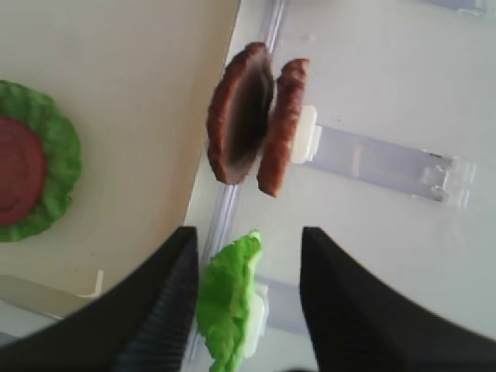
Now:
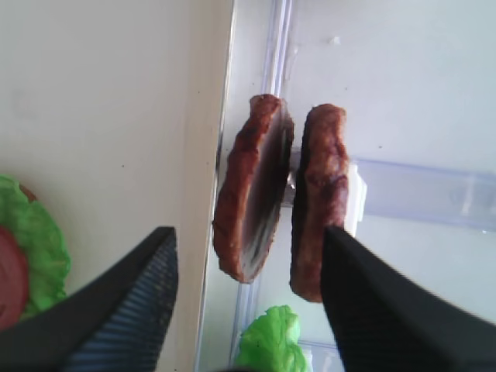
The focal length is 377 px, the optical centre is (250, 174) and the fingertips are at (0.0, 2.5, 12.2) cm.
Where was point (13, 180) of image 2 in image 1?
[52, 99]
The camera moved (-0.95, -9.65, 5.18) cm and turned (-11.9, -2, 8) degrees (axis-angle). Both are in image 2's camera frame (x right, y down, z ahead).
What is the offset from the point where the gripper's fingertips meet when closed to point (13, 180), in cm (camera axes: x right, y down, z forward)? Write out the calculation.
Match in image 1: (52, 99)
Lens distortion: small
Without the rotation = (52, 99) rotated by (11.9, 2, -8) degrees = (43, 45)
Shift in y = 45 - 180 = -135 px
Pixels from centre = 45 - 174 = -129 px
Depth = (focal length × move down - pixels from centre × move ahead) / shift = (377 × (-9.65) - (-129) × 5.18) / (-135) = (-3638.05 - (-668.22)) / (-135) = -2969.83 / (-135) = 22.0 cm
Right of the camera ≈ -13.6 cm
Down from the camera ≈ 0.3 cm
From the fingertips = (right, down, depth) - fingertips = (-13.6, 0.3, 22.0) - (0.0, 2.5, 12.2) = (-13.6, -2.2, 9.8) cm
Is that point where the fingertips would close? no
